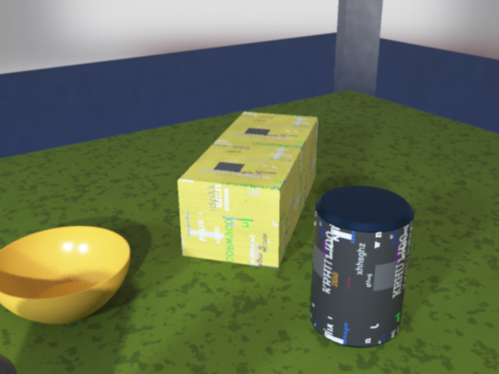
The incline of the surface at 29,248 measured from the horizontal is 73°.
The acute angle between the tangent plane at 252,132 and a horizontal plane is 0°.
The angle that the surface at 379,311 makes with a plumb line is 0°.
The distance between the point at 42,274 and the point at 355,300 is 0.29 m.
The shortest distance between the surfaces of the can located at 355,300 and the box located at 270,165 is 0.06 m.
